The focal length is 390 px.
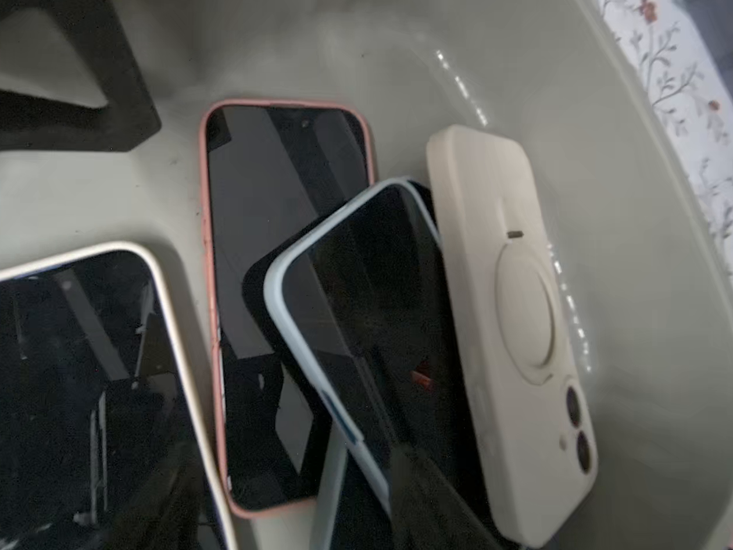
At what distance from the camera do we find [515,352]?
17.3 centimetres

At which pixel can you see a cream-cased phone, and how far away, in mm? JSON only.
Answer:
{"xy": [515, 322], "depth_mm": 177}

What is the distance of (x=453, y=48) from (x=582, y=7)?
56 millimetres

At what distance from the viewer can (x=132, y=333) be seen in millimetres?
127

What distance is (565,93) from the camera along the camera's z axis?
181 mm

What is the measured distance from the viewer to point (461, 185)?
0.541 ft

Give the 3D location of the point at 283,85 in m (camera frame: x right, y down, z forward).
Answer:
(-0.039, -0.082, 0.172)

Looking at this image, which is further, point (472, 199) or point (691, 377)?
point (691, 377)

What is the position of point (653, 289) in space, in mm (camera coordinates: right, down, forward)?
(124, 5, 198)

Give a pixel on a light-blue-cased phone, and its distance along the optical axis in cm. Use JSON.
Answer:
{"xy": [363, 322], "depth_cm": 14.0}

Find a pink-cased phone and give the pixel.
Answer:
[280,239]

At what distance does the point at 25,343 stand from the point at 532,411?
0.612ft

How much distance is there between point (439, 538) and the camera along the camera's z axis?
78 mm

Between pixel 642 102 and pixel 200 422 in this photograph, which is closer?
pixel 200 422

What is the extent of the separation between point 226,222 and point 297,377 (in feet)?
0.204

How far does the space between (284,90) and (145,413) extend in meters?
0.138

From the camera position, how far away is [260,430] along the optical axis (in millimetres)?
145

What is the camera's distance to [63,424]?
0.116 metres

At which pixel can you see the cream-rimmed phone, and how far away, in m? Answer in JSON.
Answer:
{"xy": [42, 413], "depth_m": 0.114}

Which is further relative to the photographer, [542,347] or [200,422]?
[542,347]

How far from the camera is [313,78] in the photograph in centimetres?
17.9
